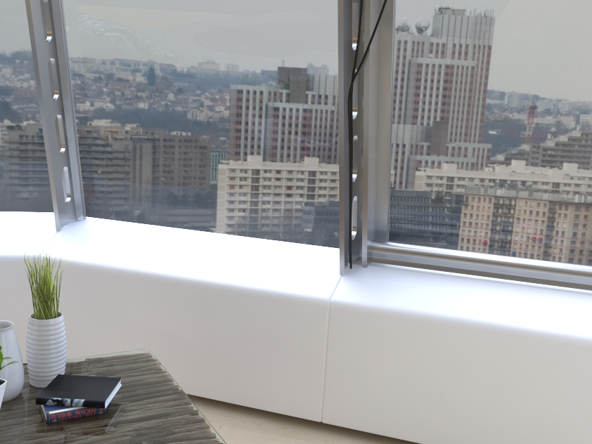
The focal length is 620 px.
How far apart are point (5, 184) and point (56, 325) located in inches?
66.4

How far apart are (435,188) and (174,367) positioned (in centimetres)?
152

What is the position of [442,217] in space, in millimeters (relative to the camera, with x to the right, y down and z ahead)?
(698, -22, 2954)

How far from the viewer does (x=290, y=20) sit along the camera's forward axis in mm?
2807

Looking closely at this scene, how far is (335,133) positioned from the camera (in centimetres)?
296

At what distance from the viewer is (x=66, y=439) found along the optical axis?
1.87 m

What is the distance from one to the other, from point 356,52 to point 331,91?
0.39 meters

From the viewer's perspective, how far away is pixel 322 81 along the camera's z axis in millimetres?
2872

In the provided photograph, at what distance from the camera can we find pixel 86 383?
2116 mm

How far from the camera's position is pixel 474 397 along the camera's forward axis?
2569 mm

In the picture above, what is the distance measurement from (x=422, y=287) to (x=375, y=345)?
1.12 ft

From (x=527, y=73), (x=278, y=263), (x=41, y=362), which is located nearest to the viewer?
(x=41, y=362)

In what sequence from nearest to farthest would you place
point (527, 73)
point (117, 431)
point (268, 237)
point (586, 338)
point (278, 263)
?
point (117, 431) < point (586, 338) < point (527, 73) < point (278, 263) < point (268, 237)

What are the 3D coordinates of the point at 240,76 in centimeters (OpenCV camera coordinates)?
(-27, -70, 300)

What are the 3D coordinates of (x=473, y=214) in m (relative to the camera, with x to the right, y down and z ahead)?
(0.83, -0.03, 2.90)

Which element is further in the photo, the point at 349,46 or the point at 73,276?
the point at 73,276

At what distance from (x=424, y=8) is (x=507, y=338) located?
1404 millimetres

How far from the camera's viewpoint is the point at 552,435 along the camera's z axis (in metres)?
2.49

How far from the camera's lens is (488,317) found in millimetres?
2548

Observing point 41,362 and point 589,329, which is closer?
point 41,362

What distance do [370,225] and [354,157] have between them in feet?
1.07

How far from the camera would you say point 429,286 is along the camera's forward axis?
2.77 meters

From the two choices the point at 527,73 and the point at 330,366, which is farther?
the point at 330,366
